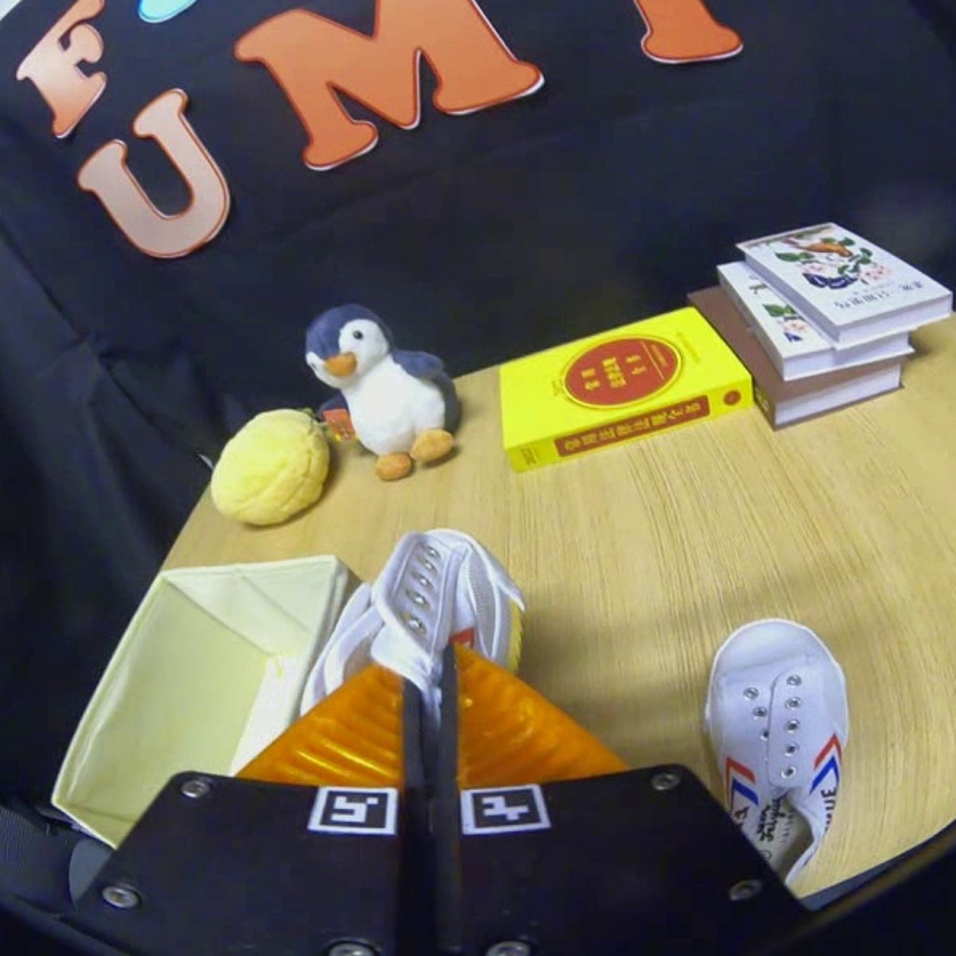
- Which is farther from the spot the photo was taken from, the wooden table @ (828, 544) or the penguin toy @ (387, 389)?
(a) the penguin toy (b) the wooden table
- (a)
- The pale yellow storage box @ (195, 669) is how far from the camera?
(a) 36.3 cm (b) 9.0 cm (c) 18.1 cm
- (a)
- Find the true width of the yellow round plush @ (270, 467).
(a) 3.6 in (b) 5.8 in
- (b)
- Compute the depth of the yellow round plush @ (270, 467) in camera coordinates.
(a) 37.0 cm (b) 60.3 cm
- (b)
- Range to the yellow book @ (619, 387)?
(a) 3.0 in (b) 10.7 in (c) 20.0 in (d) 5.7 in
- (c)
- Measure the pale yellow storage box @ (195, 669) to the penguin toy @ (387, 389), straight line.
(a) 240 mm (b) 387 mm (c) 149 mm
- (b)
